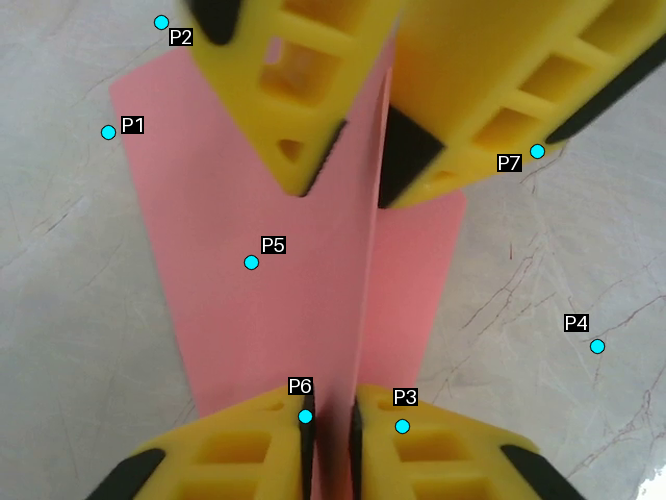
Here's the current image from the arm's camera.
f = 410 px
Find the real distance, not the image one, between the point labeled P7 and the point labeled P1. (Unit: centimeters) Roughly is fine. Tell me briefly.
15 cm or so.

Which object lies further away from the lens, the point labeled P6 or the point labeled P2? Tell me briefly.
The point labeled P2 sits farther back.

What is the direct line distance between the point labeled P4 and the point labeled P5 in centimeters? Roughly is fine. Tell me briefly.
It's about 10 cm.

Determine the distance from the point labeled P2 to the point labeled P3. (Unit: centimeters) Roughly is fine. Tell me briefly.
19 cm or so.

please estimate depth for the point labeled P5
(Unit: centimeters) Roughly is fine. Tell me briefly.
Depth: 13 cm.

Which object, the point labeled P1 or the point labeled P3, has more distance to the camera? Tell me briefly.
I'd go with the point labeled P1.

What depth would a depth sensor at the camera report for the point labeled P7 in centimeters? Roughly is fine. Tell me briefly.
8 cm, roughly.

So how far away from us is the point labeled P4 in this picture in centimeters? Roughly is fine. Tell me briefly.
I'd say 11 cm.

